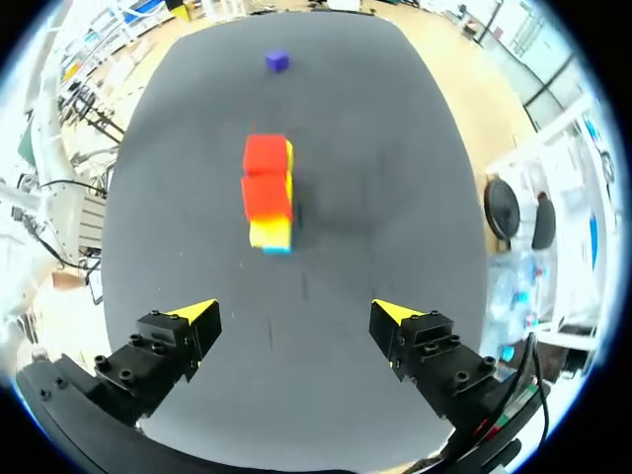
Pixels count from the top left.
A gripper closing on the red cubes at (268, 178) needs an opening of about 32 millimetres.
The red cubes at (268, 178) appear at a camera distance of 142 millimetres.
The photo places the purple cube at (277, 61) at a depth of 275 millimetres.
